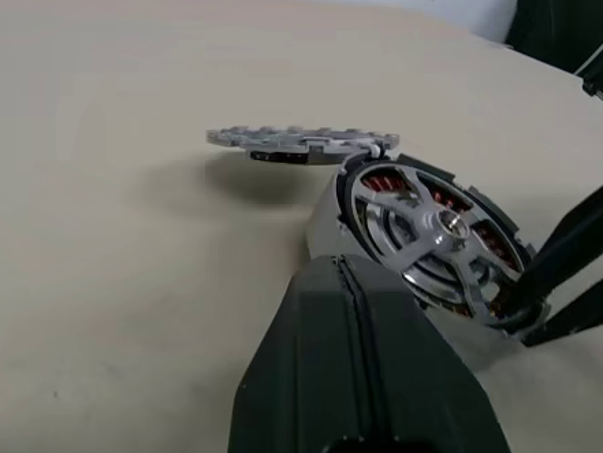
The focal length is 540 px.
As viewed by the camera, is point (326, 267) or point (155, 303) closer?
point (326, 267)

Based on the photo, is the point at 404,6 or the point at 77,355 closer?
the point at 77,355

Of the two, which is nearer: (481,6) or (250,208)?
(250,208)

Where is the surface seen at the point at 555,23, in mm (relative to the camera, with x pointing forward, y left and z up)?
(849, -401, 321)

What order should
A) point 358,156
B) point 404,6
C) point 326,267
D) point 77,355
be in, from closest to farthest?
point 326,267
point 77,355
point 358,156
point 404,6

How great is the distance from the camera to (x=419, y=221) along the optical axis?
199mm

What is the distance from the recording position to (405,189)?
22.0 cm

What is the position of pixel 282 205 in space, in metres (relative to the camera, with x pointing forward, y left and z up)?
(0.254, 0.009, 0.010)

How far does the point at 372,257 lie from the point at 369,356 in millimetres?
115

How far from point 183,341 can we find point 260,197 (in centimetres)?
9.8

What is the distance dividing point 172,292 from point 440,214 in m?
0.103

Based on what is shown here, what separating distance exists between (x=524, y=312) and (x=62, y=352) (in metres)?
0.156

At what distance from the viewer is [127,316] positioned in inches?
6.91

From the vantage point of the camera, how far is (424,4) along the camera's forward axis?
0.824m

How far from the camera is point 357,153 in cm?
22.8

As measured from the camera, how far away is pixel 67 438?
0.446 ft

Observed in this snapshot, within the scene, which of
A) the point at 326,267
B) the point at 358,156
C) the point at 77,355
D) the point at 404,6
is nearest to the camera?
the point at 326,267

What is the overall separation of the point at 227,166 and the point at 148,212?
0.195 ft

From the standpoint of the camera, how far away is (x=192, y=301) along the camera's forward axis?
190mm

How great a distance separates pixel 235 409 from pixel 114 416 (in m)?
0.093

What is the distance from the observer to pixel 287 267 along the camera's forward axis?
222 millimetres

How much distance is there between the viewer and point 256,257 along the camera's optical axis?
0.724ft

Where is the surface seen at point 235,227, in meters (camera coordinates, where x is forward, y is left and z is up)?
(0.232, 0.028, 0.000)
